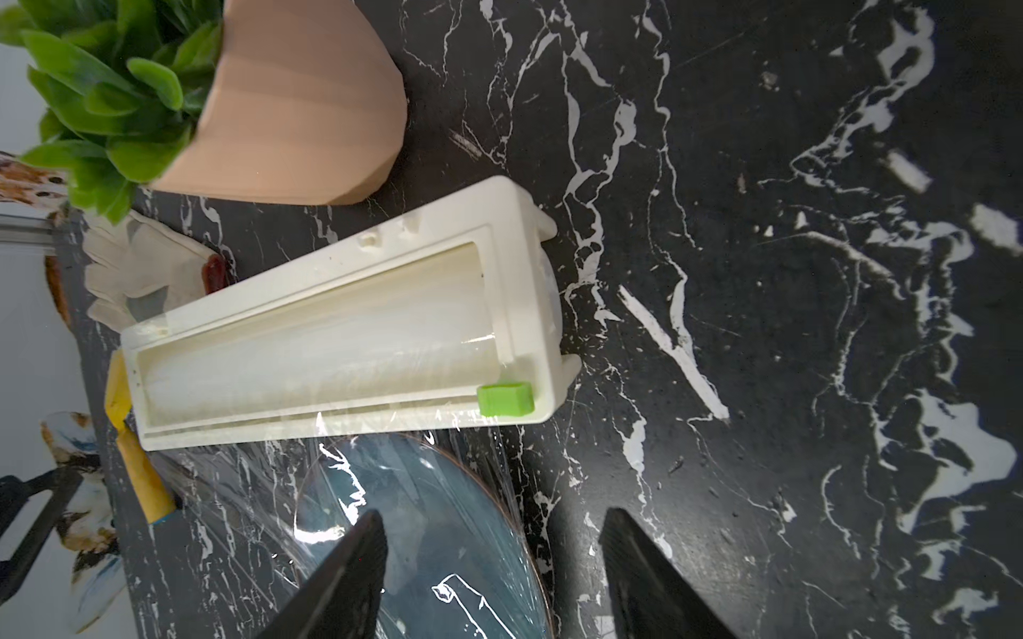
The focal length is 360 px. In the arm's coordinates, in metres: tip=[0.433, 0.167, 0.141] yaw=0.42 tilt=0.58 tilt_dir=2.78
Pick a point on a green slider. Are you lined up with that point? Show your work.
Green slider: pixel (504, 399)
Where the gripper would land: (590, 404)
Error right in the image ≈ -0.017 m
Error up in the image ≈ 0.021 m
Image right, in the arm's axes = (cos(yaw), sin(yaw)) = (cos(0.42), sin(0.42)) = (0.913, 0.408)
Image up, in the arm's axes = (-sin(yaw), cos(yaw)) = (-0.408, 0.913)
Move = error right × image right + error up × image up = -0.017 × (0.913, 0.408) + 0.021 × (-0.408, 0.913) = (-0.024, 0.012) m
Target = tip + move = (0.433, 0.167) + (-0.024, 0.012) = (0.409, 0.179) m
Distance to move = √((-0.024)² + 0.012²) = 0.027 m
Lined up (within 0.02 m)? 0.027 ≥ 0.02, so no
